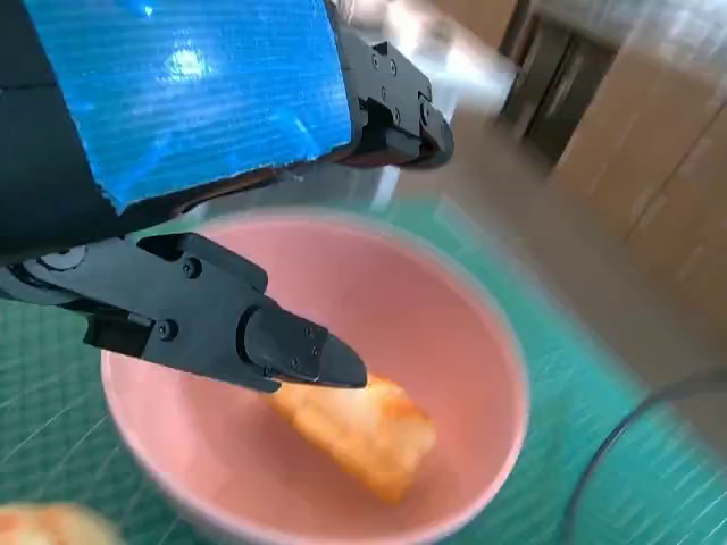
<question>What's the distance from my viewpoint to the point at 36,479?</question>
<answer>Approximately 223 mm</answer>
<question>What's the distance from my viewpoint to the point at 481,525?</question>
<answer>Approximately 262 mm</answer>
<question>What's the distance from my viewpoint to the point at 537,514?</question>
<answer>Approximately 275 mm</answer>
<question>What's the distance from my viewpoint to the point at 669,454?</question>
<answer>Approximately 344 mm</answer>
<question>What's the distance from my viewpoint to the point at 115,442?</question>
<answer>Approximately 247 mm</answer>
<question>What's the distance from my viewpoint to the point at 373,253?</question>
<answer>Approximately 299 mm</answer>
